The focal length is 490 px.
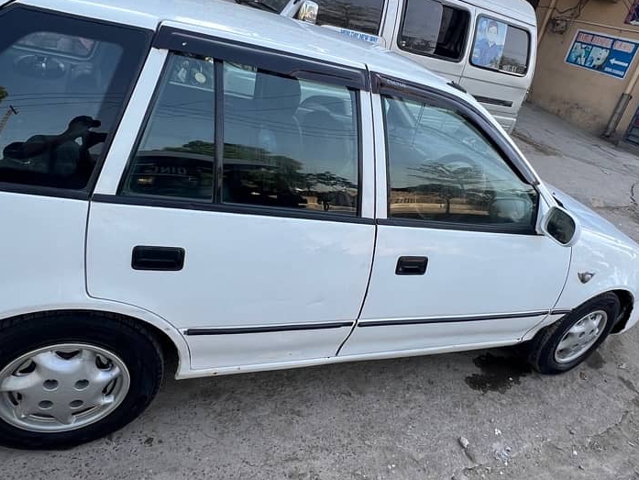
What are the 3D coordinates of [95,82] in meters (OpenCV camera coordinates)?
(-0.80, -0.56, 1.75)

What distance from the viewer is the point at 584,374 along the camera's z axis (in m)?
3.35

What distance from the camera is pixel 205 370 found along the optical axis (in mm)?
2195

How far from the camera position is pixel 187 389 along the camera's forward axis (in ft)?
8.45

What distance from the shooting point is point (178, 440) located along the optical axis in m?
2.30

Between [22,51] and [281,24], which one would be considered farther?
[281,24]

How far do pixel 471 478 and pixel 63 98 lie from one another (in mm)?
2444

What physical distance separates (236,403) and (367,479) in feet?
2.47

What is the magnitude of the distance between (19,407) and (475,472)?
208 cm

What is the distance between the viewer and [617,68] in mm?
12286

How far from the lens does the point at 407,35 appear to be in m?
5.74

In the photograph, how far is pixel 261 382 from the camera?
2.71m

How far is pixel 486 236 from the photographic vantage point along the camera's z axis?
94.6 inches

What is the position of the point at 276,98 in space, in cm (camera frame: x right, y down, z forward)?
(-18, -59, 201)

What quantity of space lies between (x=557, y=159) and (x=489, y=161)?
774 cm

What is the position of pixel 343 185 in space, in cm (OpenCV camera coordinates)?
(11, -24, 214)

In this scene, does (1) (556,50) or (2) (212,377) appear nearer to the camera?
(2) (212,377)

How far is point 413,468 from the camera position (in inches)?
94.1

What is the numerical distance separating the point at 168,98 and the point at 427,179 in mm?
1230

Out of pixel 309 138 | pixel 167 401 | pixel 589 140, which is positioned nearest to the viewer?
pixel 309 138

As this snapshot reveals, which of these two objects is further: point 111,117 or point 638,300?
point 638,300

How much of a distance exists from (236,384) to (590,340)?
2.36 meters

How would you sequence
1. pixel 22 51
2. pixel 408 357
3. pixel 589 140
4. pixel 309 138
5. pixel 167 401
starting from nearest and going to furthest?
pixel 22 51 → pixel 309 138 → pixel 167 401 → pixel 408 357 → pixel 589 140
